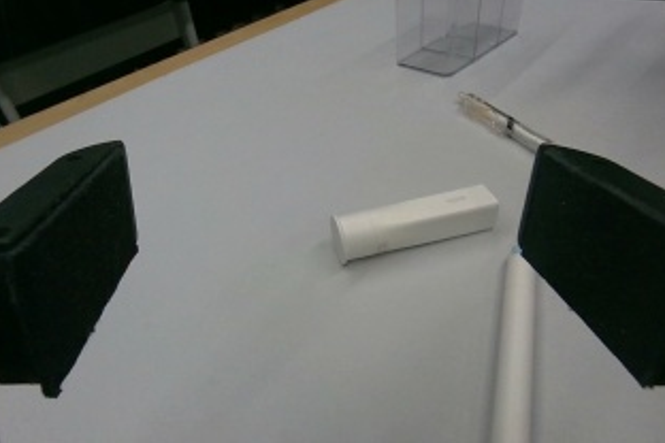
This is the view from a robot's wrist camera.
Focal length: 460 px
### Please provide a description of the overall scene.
A pale tabletop with a light brown edge is seen between two dark gripper fingers. Several objects rest on it, including a short white block-like item with one rounded end, a slender white stick, a clear pen-like item and a transparent plastic box-like object. The area beyond the table is dark.

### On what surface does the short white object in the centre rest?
On the pale tabletop.

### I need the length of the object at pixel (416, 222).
~89mm

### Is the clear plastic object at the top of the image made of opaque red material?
No, it is transparent and colourless.

